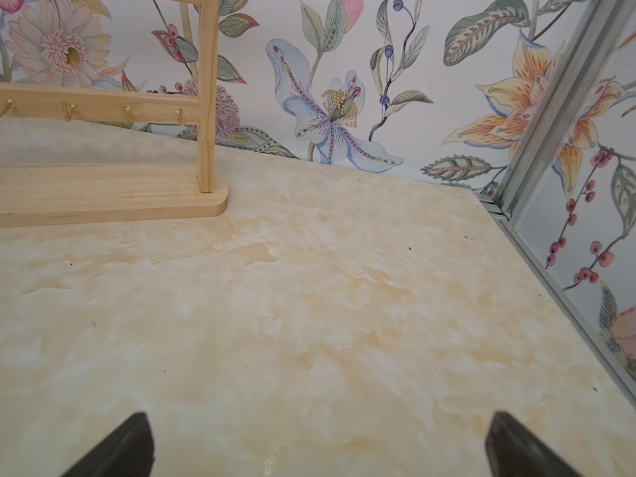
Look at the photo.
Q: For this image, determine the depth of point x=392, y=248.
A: about 355 mm
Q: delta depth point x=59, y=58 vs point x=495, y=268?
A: about 92 mm
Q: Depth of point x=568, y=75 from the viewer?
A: about 456 mm
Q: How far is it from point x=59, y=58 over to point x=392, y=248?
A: about 485 mm
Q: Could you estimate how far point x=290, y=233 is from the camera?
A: about 342 mm
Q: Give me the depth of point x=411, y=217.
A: about 416 mm
